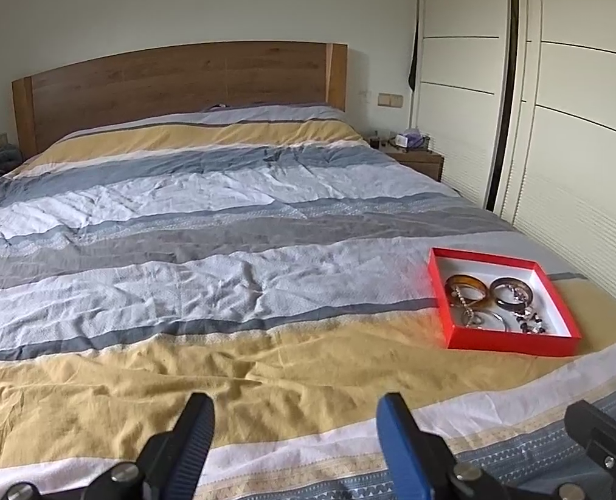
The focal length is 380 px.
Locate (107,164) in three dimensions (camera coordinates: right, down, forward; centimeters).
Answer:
(-74.6, -34.4, 124.3)

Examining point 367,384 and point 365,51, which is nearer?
point 367,384

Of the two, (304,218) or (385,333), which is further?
(304,218)

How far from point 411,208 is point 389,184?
181 millimetres

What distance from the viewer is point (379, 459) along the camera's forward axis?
277 millimetres

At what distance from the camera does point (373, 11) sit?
1.907m

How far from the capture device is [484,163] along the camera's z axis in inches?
66.72

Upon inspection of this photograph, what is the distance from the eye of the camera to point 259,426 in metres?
0.320

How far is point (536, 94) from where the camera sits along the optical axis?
1.303m

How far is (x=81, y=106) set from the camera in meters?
1.616

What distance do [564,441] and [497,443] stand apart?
90mm

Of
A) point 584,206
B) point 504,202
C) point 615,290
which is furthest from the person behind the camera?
point 504,202

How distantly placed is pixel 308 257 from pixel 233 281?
137 mm

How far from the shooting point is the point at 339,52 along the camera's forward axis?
1.899 meters

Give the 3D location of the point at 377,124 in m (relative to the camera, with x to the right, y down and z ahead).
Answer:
(0.434, -0.801, 2.243)

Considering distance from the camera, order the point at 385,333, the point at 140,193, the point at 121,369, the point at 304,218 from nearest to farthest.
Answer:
the point at 121,369, the point at 385,333, the point at 304,218, the point at 140,193

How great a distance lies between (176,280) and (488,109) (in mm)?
1689

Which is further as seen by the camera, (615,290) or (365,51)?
(365,51)

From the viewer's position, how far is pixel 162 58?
5.462ft

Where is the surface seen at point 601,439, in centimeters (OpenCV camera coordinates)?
(12.1, 7.0, 10.1)

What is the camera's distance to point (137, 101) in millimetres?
1714

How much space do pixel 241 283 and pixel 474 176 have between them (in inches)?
64.36

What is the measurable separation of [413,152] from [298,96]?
707mm
